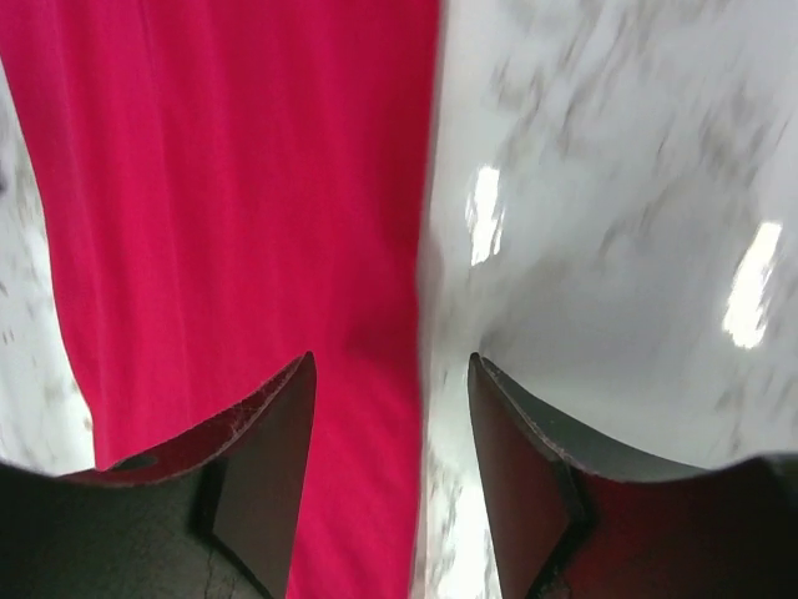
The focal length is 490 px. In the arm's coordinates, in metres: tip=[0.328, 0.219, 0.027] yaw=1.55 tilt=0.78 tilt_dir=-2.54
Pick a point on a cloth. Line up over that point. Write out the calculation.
Cloth: at (228, 150)
Spot straight below the gripper: (411, 354)
Offset right in the picture: about -0.065 m
Offset up in the picture: about 0.066 m
Picture right, in the arm's axes = (cos(yaw), sin(yaw)) = (cos(1.55), sin(1.55)) = (0.021, 1.000)
Picture up, in the arm's axes = (-sin(yaw), cos(yaw)) = (-1.000, 0.021)
Move = offset right * picture right + offset up * picture up = -0.065 * (0.021, 1.000) + 0.066 * (-1.000, 0.021) = (-0.067, -0.064) m
New position = tip + move = (0.328, 0.219) + (-0.067, -0.064) = (0.261, 0.155) m
Length of the move = sqrt((-0.067)^2 + (-0.064)^2) = 0.093 m
Lined up to begin with (within 0.02 m)? 0.093 >= 0.02, so no
